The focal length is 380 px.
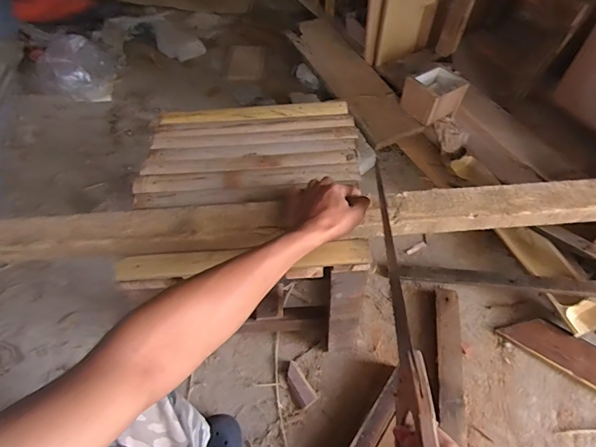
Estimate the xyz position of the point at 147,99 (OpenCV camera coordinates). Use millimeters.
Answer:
(-529, -438, 1383)

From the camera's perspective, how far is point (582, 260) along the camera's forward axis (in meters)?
0.94

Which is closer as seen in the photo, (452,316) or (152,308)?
(152,308)

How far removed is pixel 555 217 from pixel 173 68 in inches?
52.45

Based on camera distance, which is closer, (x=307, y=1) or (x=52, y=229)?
(x=52, y=229)

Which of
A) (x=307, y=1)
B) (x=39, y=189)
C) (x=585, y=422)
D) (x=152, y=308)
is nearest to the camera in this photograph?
(x=152, y=308)

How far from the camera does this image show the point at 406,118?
1231 mm

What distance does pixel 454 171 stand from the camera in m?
1.11

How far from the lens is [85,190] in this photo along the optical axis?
114.8 centimetres

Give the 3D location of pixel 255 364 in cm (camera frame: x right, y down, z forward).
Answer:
(-9.3, 31.9, 86.8)

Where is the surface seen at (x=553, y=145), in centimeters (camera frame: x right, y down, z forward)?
(80.0, -24.2, 114.8)

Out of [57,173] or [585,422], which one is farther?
[57,173]

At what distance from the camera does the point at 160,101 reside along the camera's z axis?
4.507 ft

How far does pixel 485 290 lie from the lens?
91.7cm

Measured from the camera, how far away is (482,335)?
0.88 metres

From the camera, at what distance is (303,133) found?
728mm

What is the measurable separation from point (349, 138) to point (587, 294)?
652 millimetres

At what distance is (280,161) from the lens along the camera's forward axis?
27.24 inches

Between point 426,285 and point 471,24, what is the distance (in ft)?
3.73

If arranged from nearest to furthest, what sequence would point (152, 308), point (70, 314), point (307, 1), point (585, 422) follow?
1. point (152, 308)
2. point (585, 422)
3. point (70, 314)
4. point (307, 1)

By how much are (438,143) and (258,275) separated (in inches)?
37.22

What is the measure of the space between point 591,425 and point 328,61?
119.6 centimetres

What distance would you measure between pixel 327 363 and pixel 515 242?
0.59 m
